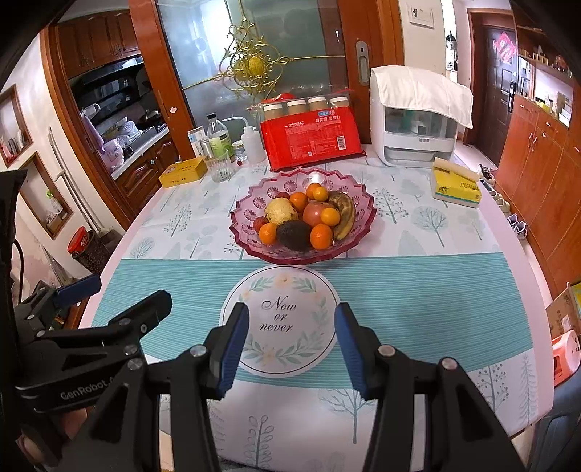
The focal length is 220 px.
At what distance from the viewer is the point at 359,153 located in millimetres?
643

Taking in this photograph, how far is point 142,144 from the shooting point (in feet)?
4.399

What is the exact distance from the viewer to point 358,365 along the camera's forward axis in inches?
2.97

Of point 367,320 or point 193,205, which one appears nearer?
point 367,320

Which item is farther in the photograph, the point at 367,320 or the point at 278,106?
the point at 278,106

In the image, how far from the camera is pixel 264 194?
48.4 cm

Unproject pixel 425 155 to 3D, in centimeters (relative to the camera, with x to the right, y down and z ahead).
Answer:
(39.2, -27.5, 52.2)

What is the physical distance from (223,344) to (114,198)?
1.502 meters

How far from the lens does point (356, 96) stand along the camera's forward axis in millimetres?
576

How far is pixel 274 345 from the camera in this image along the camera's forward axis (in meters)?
0.315

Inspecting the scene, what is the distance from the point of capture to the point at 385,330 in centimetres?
29.9

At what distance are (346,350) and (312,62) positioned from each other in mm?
788

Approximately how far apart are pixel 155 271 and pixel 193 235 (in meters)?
0.130

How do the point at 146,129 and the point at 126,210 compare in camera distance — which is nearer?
the point at 126,210

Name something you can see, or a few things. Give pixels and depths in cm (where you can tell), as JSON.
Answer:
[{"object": "dark avocado", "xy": [293, 235], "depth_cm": 37.1}, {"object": "red apple", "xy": [314, 212], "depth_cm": 40.8}, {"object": "pink glass bowl", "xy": [251, 203]}, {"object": "yellow pear-like fruit", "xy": [280, 211], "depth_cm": 41.1}, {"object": "browned banana", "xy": [347, 214], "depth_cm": 38.5}]

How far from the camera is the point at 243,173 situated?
0.666 metres

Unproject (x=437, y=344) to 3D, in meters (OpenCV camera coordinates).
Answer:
(0.224, 0.145, 0.262)

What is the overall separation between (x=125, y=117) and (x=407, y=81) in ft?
6.533
